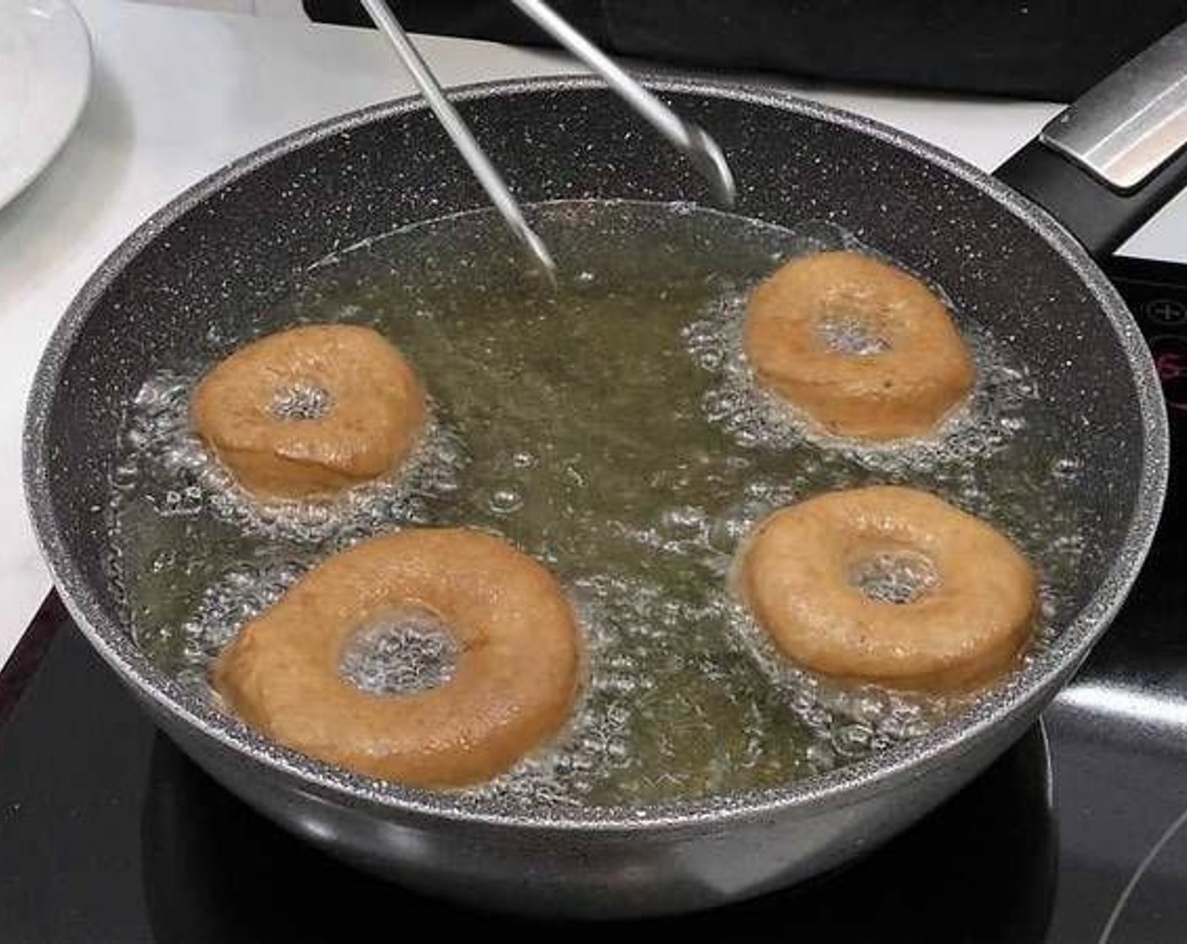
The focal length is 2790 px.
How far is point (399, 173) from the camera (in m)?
0.851
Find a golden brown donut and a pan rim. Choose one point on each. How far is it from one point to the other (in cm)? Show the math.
Golden brown donut: at (431, 721), depth ≈ 66.2 cm
Pan rim: at (654, 815), depth ≈ 61.2 cm
Difference across the image ≈ 5.4 cm
Depth difference = 66.2 - 61.2 = 5.0 cm
Distance = √(difference across the image² + depth difference²) = √(5.4² + 5.0²) = 7.4 cm
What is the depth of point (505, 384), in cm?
79.3
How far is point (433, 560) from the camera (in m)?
0.702
